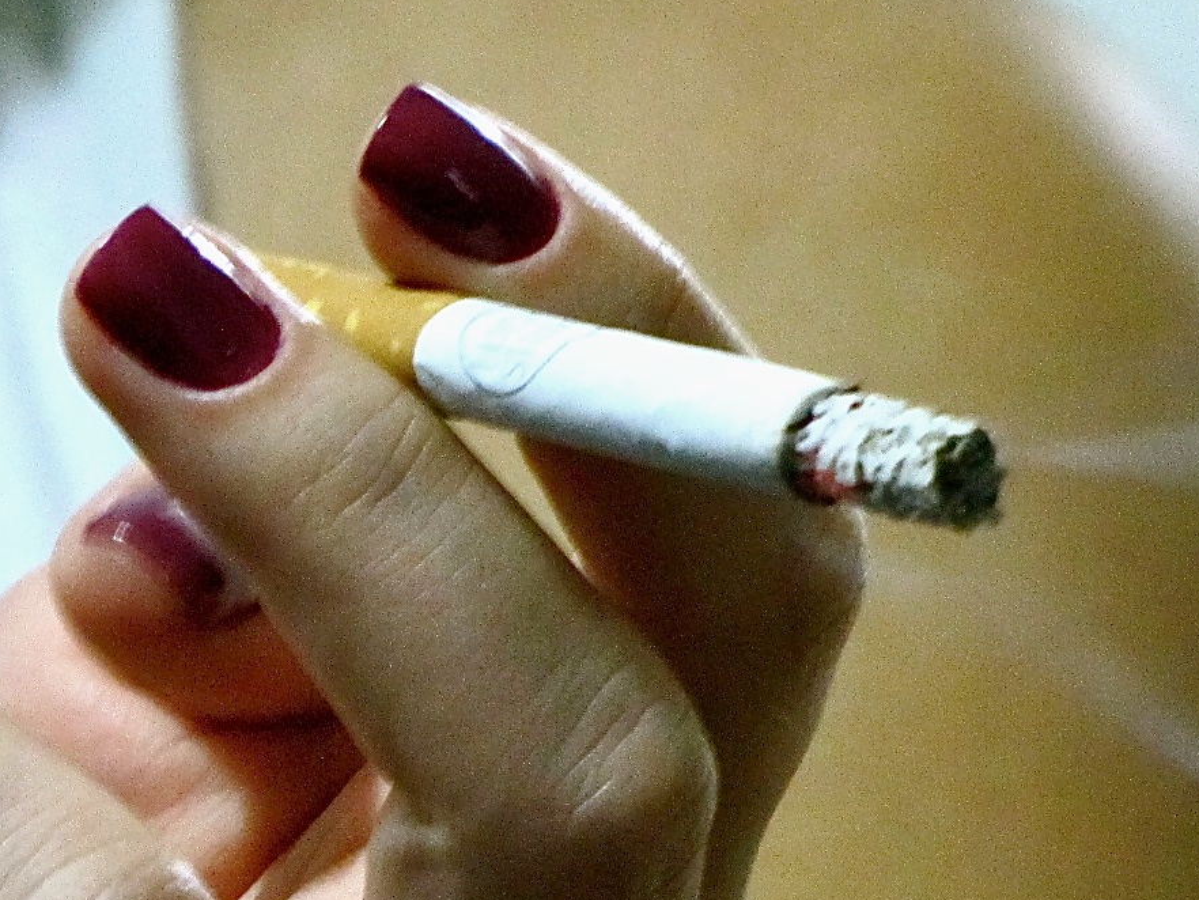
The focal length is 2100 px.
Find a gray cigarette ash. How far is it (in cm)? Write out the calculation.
Pixel: (896, 460)
Opposite edges: (789, 435), (999, 483)
Size in the image = √((999 − 789)² + (483 − 435)²) = 215 px
True size ≈ 1.6 cm
Distance from the camera = focal length × true size / size in the image = 2100 × 1.6 / 215 = 15.6 cm
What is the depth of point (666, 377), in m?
0.167
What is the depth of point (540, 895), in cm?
18.1
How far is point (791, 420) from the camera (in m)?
0.161
